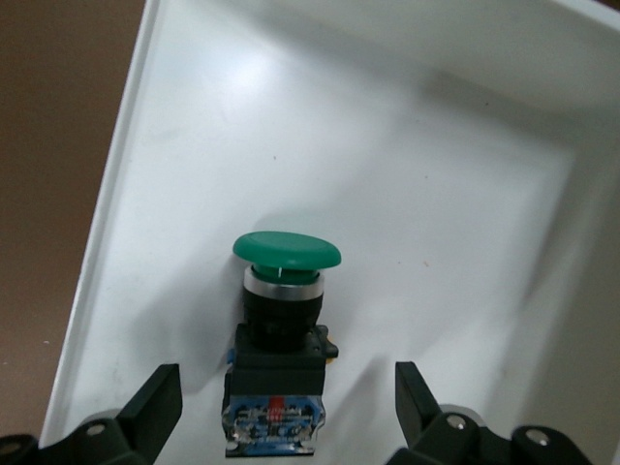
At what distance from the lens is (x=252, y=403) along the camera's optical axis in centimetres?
13.2

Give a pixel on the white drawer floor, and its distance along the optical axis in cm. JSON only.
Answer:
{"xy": [194, 194], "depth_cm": 14.8}

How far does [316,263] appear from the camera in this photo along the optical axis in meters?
0.130

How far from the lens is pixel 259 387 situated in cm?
13.1

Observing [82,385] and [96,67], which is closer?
[82,385]

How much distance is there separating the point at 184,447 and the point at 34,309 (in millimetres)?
128

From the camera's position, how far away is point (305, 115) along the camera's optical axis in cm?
15.2

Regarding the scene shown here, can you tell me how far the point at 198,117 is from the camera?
0.473 feet

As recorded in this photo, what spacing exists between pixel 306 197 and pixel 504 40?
0.096 meters

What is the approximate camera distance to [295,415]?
0.136 metres

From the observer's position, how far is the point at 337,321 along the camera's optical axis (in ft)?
0.547

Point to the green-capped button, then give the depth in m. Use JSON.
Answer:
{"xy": [281, 320], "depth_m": 0.131}

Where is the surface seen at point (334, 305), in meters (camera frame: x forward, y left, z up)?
(0.165, -0.010, -0.032)

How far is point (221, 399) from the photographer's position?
6.46 inches

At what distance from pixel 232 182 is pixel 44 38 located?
0.147 m

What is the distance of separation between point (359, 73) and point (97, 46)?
0.151 m

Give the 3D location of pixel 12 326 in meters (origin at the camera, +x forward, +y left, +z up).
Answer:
(0.216, 0.174, -0.054)

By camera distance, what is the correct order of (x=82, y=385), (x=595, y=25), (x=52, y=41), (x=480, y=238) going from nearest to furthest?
(x=595, y=25)
(x=82, y=385)
(x=480, y=238)
(x=52, y=41)

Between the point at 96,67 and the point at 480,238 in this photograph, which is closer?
the point at 480,238
